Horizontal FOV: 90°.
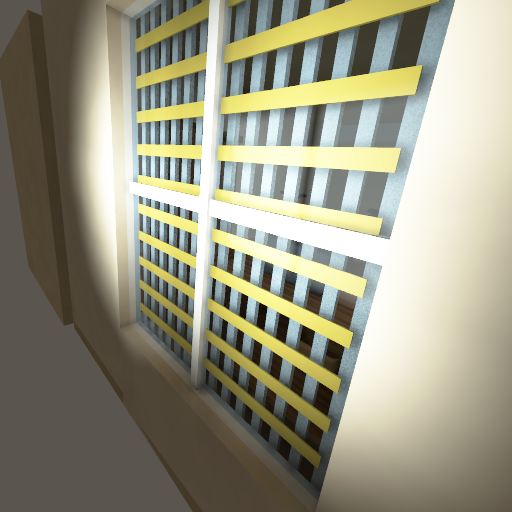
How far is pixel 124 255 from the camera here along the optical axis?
147.8 centimetres

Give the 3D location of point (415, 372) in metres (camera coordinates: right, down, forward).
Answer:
(0.303, 0.222, 0.488)

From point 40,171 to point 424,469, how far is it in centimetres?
301.5

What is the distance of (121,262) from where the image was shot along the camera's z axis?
147.6 centimetres

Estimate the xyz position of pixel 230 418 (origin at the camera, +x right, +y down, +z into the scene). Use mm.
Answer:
(-107, 684, 1080)

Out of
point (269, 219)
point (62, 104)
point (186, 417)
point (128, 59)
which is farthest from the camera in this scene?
point (62, 104)

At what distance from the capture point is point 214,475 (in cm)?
105.5

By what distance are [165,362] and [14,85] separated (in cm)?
308.4

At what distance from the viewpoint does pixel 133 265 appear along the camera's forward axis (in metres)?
1.534

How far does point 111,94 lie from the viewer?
122.0 cm

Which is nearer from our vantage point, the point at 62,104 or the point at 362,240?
the point at 362,240

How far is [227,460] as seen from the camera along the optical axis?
0.973 m

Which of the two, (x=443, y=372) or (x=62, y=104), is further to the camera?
(x=62, y=104)

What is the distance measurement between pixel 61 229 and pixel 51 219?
10.9cm

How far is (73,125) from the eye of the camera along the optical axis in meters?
1.639

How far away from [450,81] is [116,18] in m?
1.442

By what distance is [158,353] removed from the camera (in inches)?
55.35

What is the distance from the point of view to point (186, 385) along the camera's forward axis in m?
1.219

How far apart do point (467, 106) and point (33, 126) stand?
9.660ft

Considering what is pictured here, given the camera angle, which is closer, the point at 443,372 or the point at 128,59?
the point at 443,372

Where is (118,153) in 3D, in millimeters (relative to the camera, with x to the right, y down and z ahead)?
(-703, -524, 1311)

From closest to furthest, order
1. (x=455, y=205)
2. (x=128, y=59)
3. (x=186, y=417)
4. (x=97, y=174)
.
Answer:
(x=455, y=205) < (x=186, y=417) < (x=128, y=59) < (x=97, y=174)

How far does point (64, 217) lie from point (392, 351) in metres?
2.513
